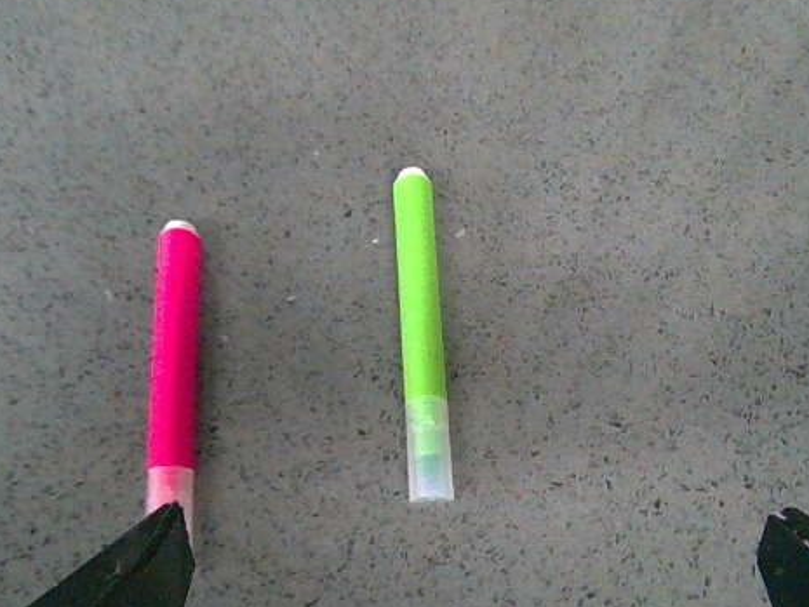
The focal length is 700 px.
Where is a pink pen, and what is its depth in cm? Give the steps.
Position in the image: (181, 246)
Edges: (151, 382), (195, 383)
Size in the image = sqrt((195 - 151)**2 + (383 - 382)**2) = 44 px
True size ~ 1.5 cm
Depth = focal length * true size / size in the image = 700 * 1.5 / 44 = 23.9 cm
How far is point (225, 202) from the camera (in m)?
0.283
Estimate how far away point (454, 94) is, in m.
0.303
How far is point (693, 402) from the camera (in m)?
0.255
